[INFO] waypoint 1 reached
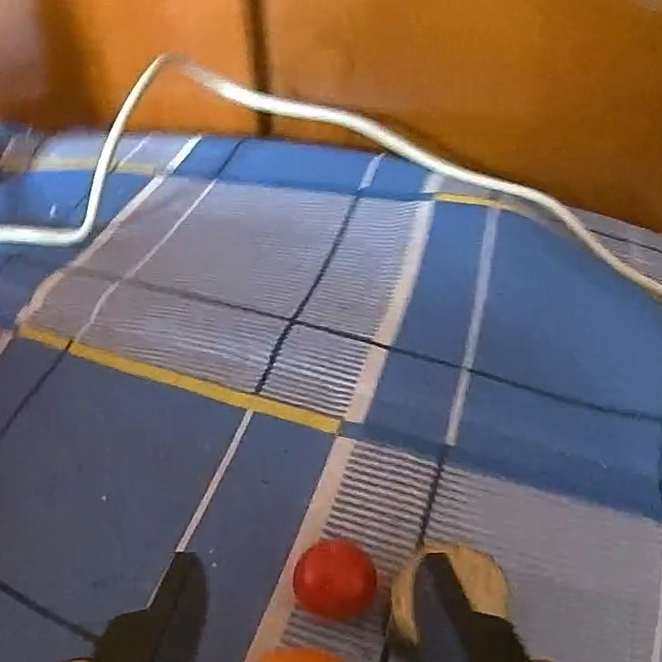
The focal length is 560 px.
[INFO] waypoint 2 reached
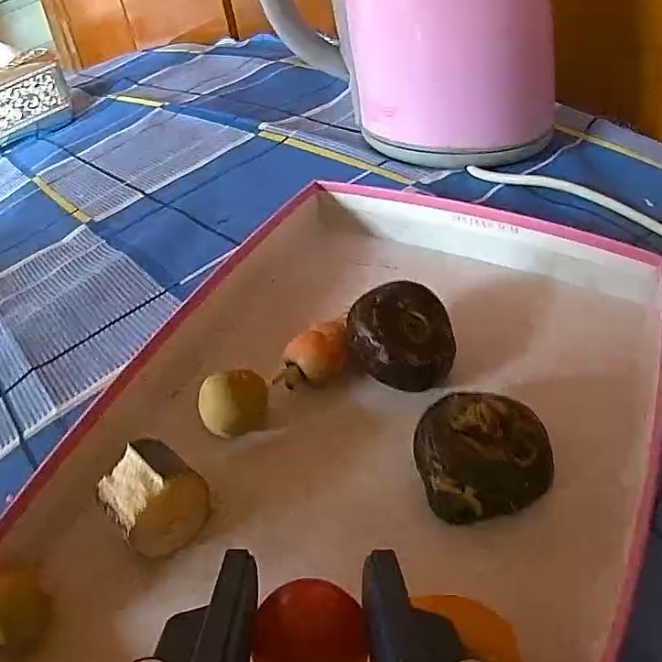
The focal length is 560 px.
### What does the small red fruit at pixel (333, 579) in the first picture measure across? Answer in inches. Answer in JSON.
{"answer_in": 1.0}

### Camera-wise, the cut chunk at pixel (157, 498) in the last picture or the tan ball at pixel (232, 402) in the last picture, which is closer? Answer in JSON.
{"answer": "cut chunk"}

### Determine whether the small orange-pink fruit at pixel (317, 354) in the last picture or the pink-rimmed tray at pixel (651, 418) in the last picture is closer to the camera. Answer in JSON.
{"answer": "pink-rimmed tray"}

